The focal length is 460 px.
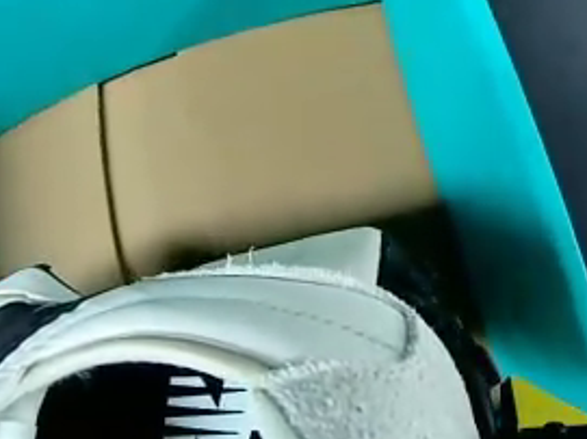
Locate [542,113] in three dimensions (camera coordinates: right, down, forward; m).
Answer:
(0.162, -0.073, 0.264)

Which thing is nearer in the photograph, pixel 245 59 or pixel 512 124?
pixel 512 124

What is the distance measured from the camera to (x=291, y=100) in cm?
28.1

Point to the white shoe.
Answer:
(183, 394)

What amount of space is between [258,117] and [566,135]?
20.3cm

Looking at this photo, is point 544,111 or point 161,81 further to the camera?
point 161,81

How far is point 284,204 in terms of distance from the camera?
0.273m

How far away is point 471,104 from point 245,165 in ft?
0.494

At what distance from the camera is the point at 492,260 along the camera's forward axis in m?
0.199

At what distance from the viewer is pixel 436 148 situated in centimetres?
24.2

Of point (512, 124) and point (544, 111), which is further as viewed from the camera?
point (544, 111)

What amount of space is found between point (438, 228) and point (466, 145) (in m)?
0.080

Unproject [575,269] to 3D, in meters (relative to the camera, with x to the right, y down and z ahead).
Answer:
(0.087, 0.017, 0.123)

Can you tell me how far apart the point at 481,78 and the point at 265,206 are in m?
0.158

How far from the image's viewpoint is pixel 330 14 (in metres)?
0.285

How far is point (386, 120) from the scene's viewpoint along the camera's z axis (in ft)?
0.887

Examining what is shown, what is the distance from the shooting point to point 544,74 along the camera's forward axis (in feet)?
0.874

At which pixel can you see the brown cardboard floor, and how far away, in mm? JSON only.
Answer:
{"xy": [226, 145], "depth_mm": 283}

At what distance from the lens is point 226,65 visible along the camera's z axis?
11.42 inches
